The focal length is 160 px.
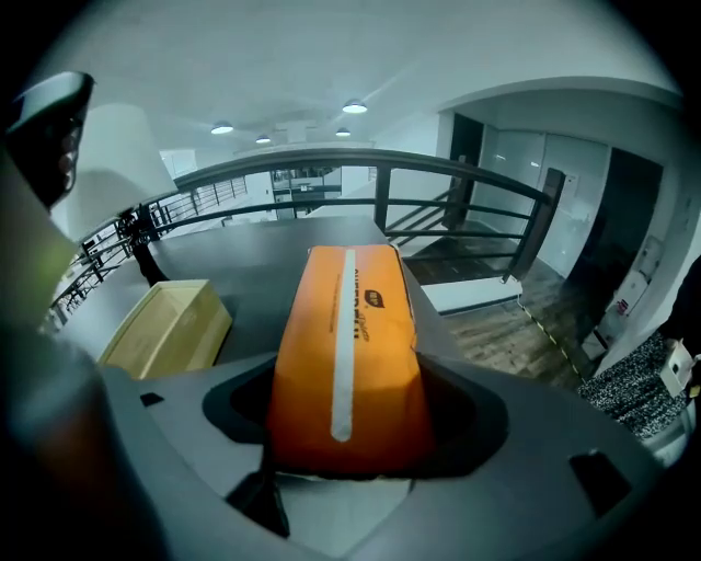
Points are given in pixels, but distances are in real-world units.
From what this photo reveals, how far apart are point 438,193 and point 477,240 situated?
1.181 meters

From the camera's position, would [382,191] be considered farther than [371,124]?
No

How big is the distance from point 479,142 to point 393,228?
3.138m

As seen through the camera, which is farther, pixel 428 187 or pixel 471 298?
pixel 428 187

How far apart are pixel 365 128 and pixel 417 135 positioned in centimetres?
270.2

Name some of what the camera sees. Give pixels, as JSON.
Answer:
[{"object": "small open wooden box", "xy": [164, 325]}, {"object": "white shade", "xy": [110, 153]}]

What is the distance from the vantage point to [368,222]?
60.3 cm

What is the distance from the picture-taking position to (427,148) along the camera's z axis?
2765 mm

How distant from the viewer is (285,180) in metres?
5.761

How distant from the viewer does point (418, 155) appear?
2.198 feet

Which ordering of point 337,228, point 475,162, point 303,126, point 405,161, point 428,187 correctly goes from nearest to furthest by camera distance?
point 337,228, point 405,161, point 428,187, point 475,162, point 303,126

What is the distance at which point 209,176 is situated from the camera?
22.26 inches

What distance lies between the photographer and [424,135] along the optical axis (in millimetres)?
2724

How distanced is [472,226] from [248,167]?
4.446 metres

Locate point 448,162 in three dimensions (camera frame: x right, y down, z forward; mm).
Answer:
(499, -585, 689)

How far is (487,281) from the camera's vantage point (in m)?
1.460

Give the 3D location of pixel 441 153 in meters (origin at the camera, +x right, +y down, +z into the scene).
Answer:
(1.799, -2.441, 2.640)

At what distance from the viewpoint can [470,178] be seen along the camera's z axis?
0.750 meters
